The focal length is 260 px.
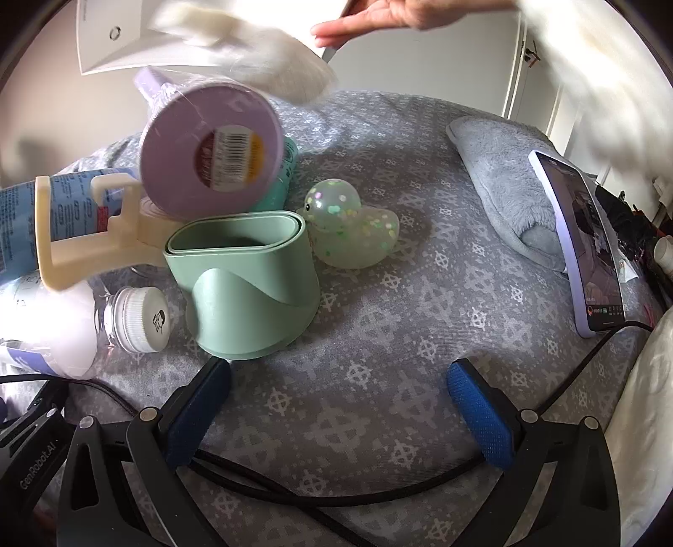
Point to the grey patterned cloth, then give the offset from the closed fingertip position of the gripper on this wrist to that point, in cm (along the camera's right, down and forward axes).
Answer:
[420,336], offset (4.1, -1.0, -0.7)

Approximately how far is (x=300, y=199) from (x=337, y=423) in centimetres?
15.2

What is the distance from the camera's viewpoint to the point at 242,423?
9.4 cm

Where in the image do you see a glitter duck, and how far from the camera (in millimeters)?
[348, 229], 130 millimeters

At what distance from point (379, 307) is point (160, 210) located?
13.4 centimetres

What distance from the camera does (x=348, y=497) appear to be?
72mm

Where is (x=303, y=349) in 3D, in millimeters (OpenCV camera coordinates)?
(-14, 30, 117)

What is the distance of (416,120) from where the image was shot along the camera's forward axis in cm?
32.2

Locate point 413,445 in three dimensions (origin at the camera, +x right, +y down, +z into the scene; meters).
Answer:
(0.033, 0.067, 0.090)

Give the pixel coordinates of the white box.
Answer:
(125, 38)

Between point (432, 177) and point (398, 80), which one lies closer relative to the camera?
point (432, 177)

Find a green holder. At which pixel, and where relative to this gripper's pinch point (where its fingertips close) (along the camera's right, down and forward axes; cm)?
(252,290), offset (-3.5, -3.4, -2.5)

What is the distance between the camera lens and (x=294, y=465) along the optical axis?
8.4 centimetres

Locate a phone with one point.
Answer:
[584, 248]

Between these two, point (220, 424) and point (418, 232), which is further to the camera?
point (418, 232)

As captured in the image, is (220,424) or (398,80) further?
(398,80)

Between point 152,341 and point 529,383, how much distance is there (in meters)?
0.19

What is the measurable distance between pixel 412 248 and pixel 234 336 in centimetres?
11.6

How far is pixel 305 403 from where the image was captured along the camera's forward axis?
0.333ft

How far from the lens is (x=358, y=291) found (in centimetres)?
13.8

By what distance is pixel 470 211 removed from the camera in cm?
18.7

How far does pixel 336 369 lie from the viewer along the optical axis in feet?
0.37
